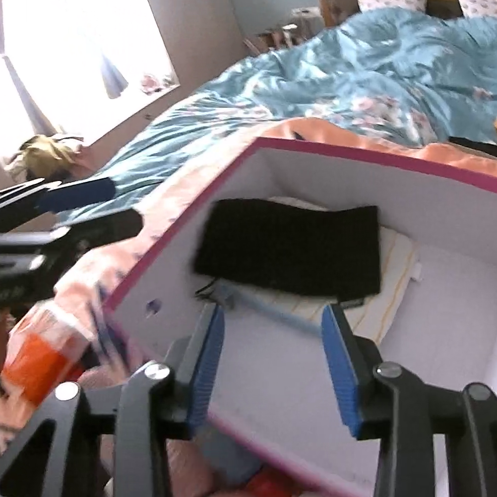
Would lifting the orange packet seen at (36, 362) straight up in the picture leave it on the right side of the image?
no

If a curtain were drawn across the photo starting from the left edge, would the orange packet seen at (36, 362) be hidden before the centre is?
yes

